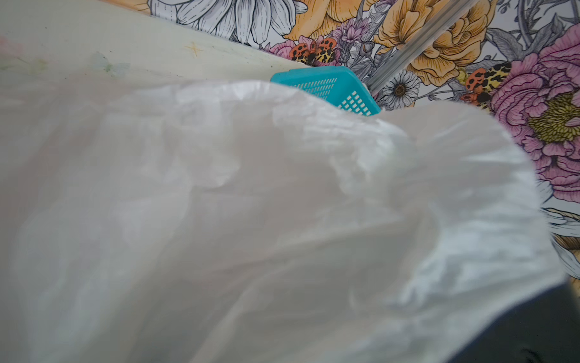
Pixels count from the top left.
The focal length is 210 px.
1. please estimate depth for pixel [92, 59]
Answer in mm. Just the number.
298
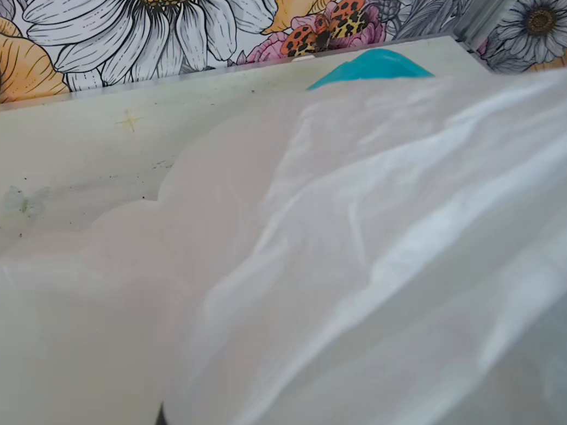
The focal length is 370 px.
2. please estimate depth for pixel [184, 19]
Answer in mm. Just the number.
427
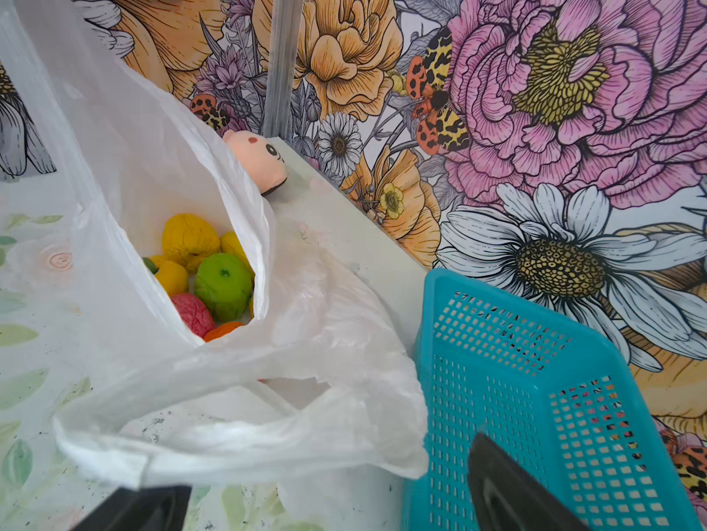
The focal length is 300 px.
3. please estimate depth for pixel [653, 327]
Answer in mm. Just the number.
395
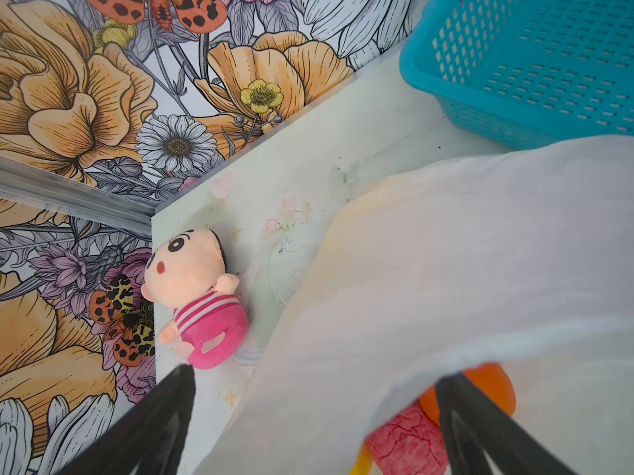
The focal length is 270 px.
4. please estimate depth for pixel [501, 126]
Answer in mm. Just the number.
239
